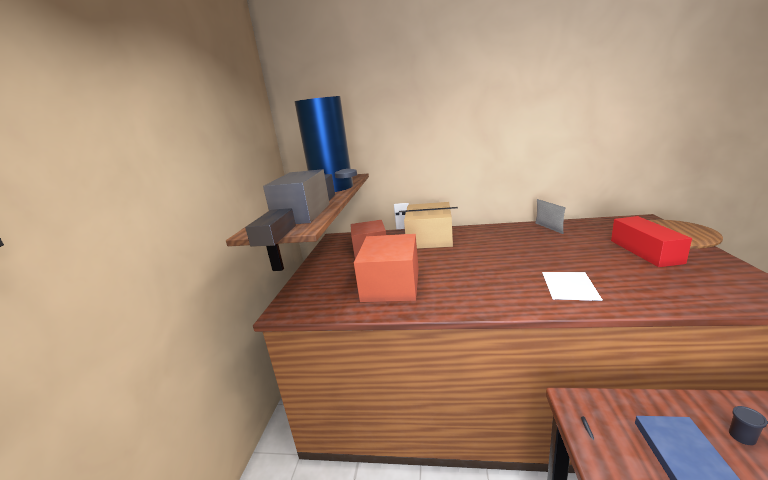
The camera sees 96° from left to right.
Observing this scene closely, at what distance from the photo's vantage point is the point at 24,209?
98.9 centimetres

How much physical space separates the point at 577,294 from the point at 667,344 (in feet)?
1.210

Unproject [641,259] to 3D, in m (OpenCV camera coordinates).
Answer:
(1.348, 0.102, 1.803)

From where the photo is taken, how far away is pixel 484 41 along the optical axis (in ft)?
7.177

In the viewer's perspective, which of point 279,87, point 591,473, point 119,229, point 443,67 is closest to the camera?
point 591,473

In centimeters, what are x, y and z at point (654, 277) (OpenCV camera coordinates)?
(128.1, 17.8, 163.0)

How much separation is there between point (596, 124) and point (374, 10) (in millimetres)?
1630

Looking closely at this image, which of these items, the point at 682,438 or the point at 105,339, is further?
the point at 105,339

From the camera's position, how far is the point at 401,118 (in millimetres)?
2426

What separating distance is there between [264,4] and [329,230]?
63.43 inches

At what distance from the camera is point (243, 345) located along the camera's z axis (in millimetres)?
2021

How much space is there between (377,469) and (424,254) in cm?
123.0

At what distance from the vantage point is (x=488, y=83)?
7.459 ft

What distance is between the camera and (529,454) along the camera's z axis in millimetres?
1738

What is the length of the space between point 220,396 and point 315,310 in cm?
70.3

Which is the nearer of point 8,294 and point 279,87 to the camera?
point 8,294

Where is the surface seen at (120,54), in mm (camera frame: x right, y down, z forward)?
(-1012, -713, 1323)

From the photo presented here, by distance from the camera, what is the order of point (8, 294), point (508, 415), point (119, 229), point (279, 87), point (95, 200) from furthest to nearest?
point (279, 87) > point (508, 415) > point (119, 229) > point (95, 200) > point (8, 294)

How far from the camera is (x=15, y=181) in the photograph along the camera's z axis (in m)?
0.971

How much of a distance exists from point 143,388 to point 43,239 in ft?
2.177

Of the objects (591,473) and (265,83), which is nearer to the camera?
(591,473)

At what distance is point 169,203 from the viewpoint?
1.524 m

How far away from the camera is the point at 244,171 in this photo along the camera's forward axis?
2.133 meters
